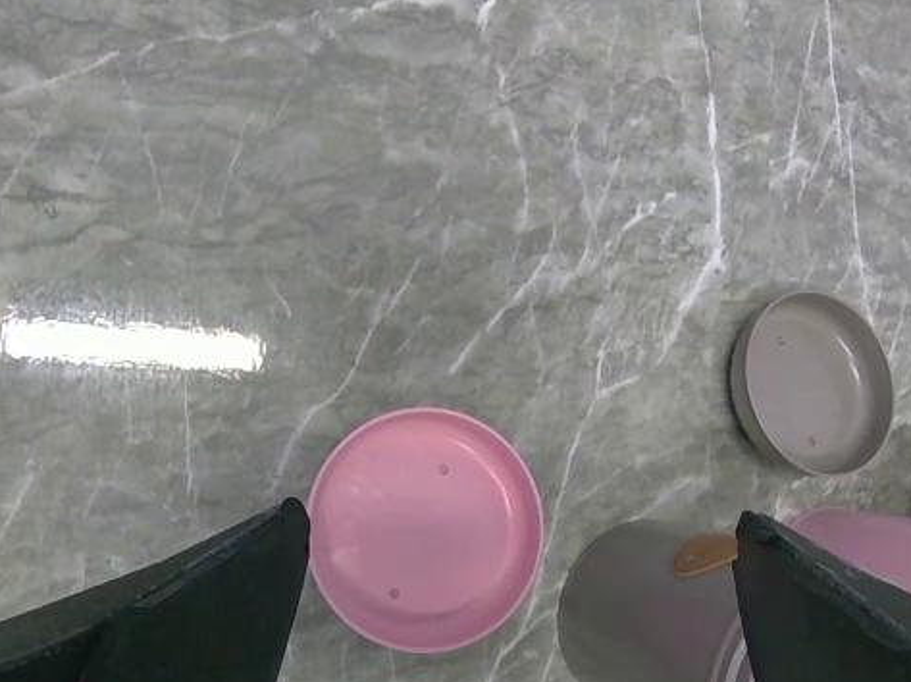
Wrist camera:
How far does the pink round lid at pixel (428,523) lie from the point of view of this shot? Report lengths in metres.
0.367

